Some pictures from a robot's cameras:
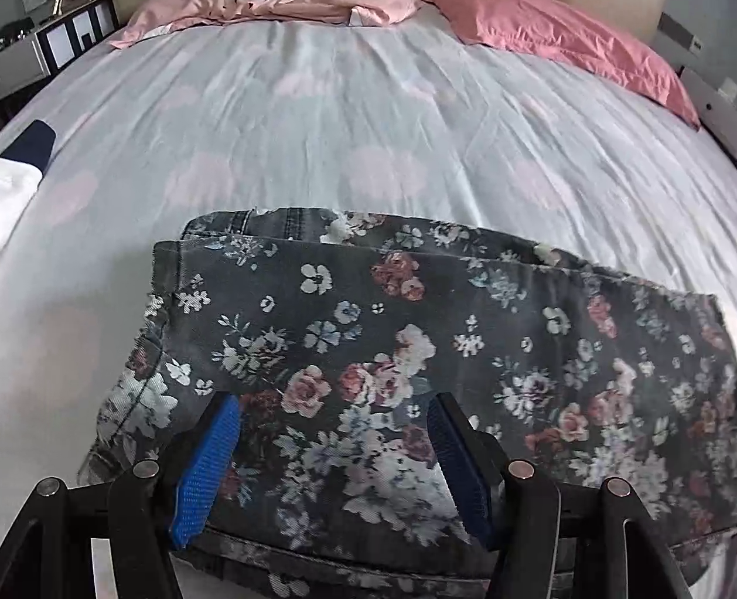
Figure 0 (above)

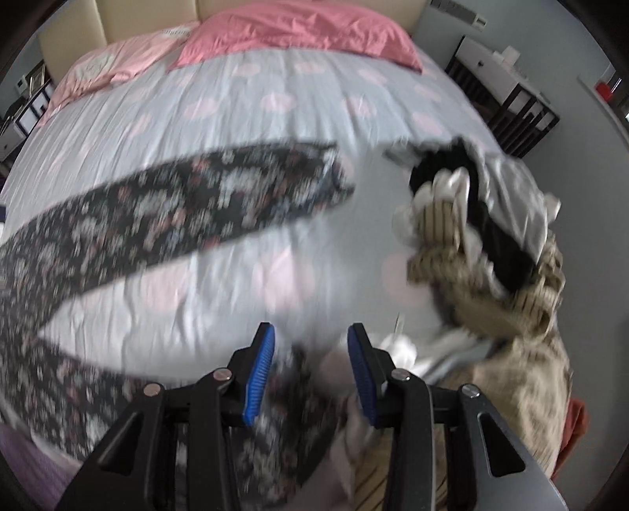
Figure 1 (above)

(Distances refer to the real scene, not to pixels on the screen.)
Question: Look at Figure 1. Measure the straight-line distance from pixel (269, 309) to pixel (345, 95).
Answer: About 42.5 cm, straight-line.

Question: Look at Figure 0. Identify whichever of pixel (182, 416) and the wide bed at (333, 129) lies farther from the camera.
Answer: The wide bed at (333, 129) is more distant.

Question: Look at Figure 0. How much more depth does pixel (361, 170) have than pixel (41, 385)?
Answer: It's 12.5 cm deeper.

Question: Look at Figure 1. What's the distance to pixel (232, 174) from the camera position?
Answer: The depth is 30.5 cm.

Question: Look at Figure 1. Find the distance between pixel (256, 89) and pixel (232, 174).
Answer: It's about 24.0 cm.

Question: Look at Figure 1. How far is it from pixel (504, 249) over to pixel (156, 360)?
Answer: approx 43.5 cm

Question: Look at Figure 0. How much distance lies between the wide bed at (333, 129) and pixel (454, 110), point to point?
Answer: approx 14.7 cm

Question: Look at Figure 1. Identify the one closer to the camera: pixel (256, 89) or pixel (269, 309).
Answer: It looks like pixel (269, 309) is nearer.

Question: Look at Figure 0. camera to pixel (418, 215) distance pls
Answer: I'd estimate 25.6 cm.

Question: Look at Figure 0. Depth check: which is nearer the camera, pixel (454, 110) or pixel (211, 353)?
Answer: It looks like pixel (211, 353) is nearer.

